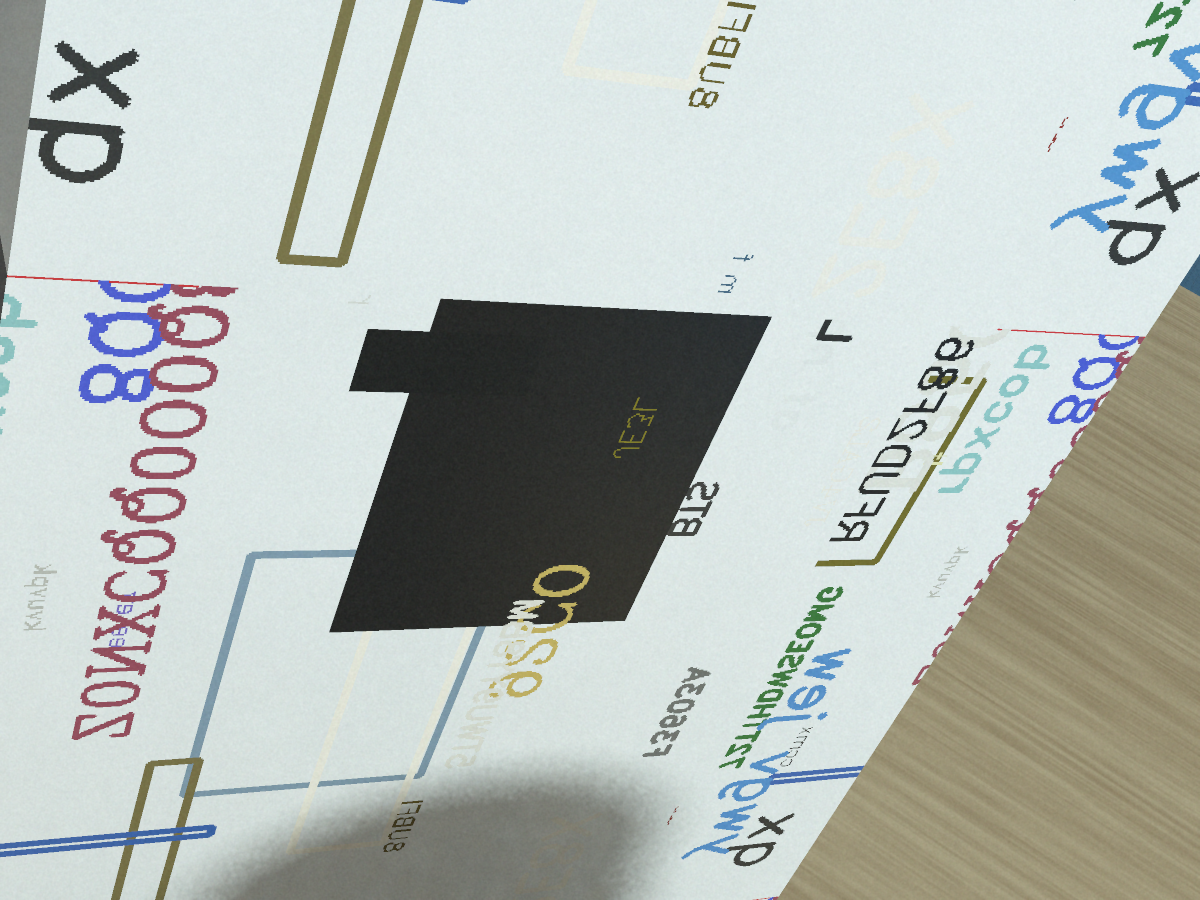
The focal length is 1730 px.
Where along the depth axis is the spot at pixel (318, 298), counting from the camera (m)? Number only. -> 0.184
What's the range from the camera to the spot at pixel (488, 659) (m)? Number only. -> 0.238
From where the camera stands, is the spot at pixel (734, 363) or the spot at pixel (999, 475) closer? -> spot at pixel (734, 363)
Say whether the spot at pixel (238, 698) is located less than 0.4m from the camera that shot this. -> Yes
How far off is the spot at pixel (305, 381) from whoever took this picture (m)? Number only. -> 0.191
